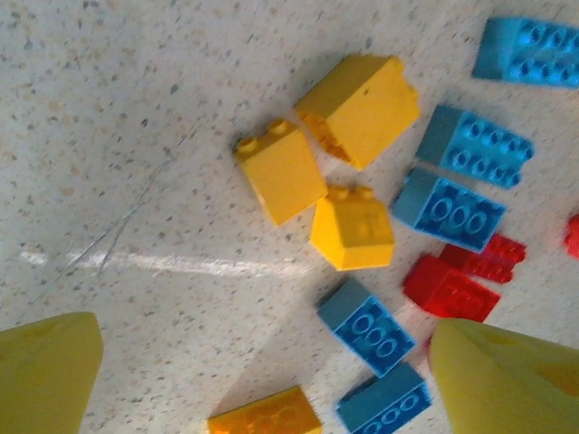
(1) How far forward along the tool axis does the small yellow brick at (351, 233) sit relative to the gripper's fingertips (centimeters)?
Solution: 9 centimeters
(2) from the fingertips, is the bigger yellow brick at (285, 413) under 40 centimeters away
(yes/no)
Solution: yes
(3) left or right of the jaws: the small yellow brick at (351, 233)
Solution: right
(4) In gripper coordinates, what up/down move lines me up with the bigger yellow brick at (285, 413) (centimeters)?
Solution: 16 centimeters down
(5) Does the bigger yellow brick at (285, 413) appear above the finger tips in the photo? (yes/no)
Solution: no
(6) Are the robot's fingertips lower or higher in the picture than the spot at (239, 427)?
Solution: higher
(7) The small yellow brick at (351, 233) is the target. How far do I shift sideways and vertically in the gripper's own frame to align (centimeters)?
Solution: 4 centimeters right and 3 centimeters down
